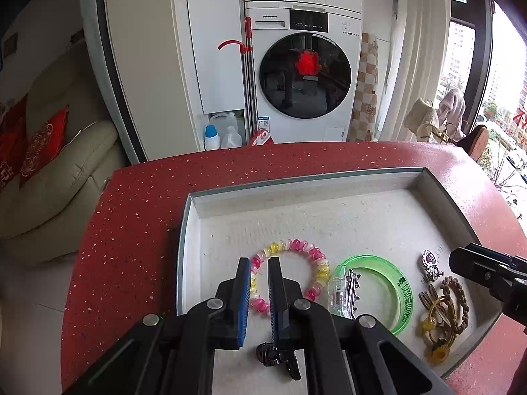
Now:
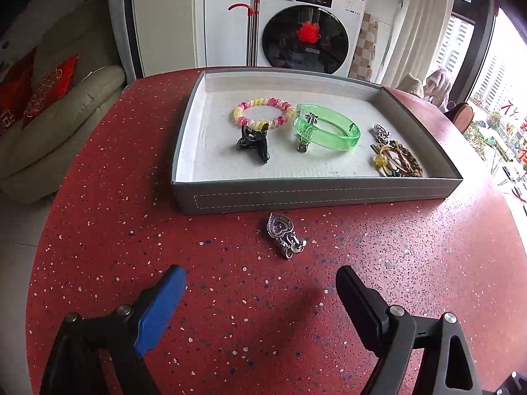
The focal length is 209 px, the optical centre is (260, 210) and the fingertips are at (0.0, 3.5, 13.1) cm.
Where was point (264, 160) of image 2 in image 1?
[293, 378]
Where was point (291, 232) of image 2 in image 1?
out of view
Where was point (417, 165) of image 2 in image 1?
[465, 304]
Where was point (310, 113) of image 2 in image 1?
[351, 272]
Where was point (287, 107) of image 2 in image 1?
[317, 258]
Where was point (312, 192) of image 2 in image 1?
out of view
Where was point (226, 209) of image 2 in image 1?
out of view
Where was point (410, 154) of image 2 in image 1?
[458, 285]
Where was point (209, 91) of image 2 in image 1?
[205, 217]
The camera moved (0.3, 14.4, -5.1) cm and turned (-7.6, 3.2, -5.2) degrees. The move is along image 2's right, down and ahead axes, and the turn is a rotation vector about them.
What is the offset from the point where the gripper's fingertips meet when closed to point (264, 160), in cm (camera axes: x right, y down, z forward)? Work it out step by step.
Same point in image 1: (293, 378)
Lens distortion: too large to triangulate
Estimated depth ≈ 17.6 cm
Right of the camera = (x - centre x) * depth / focal length = (264 - 260) * 17.6 / 209 = 0.3 cm
Down from the camera = (y - centre y) * depth / focal length = (160 - 210) * 17.6 / 209 = -4.2 cm
Offset = (right, down, depth) - fingertips = (0.3, -4.2, 17.6) - (0.0, 3.5, 13.1) = (0.3, -7.7, 4.5) cm
Between the fingers? no
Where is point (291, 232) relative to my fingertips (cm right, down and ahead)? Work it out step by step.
Same point in image 1: out of view, so can't triangulate
Estimated depth ≈ 14.0 cm
Right of the camera = (x - centre x) * depth / focal length = (291 - 260) * 14.0 / 209 = 2.1 cm
Down from the camera = (y - centre y) * depth / focal length = (232 - 210) * 14.0 / 209 = 1.5 cm
Offset = (right, down, depth) - fingertips = (2.1, 1.5, 14.0) - (0.0, 3.5, 13.1) = (2.1, -2.0, 0.9) cm
Between the fingers? maybe
